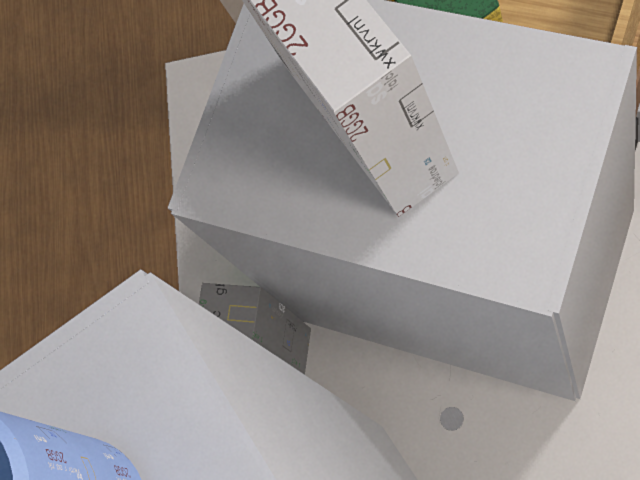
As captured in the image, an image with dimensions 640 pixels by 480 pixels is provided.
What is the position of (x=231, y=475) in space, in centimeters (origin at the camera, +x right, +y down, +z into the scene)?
(-4.5, 12.0, 58.1)

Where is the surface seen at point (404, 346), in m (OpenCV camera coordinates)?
(0.088, 0.112, 1.197)

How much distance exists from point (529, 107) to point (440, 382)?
1.434ft

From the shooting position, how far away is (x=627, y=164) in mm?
1013

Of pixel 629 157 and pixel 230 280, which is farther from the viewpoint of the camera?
pixel 230 280

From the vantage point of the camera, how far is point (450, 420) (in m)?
1.20

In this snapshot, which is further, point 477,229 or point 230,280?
point 230,280

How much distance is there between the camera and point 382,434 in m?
1.17

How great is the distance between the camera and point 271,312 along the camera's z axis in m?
1.13

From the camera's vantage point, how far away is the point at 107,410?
1.997 feet

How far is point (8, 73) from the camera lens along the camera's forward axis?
2.51 meters

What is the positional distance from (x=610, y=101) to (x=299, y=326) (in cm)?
48.8

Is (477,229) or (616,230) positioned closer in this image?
(477,229)

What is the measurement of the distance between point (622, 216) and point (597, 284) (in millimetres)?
101

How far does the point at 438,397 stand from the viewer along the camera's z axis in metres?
1.21

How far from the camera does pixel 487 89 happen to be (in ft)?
2.85

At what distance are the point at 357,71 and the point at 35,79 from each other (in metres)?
1.94
